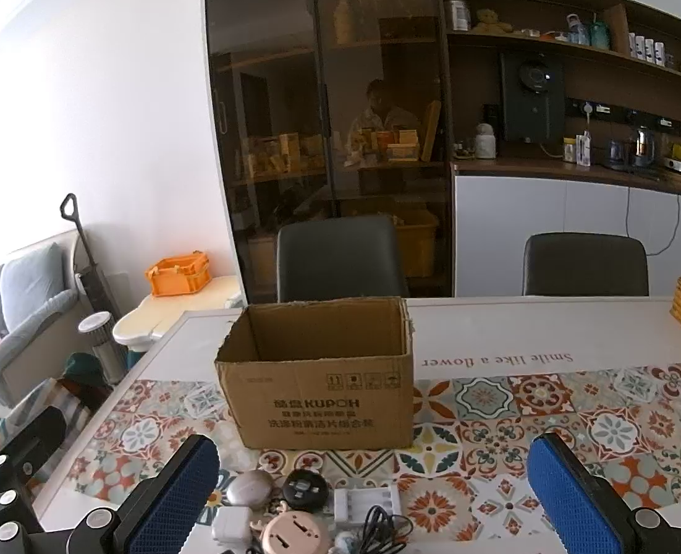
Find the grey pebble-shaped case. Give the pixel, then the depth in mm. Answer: x=250, y=489, 384 mm
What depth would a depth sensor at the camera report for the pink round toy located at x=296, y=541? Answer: Seen from the camera, the pink round toy located at x=296, y=541 lies at a depth of 309 mm.
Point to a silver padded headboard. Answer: I don't see a silver padded headboard.
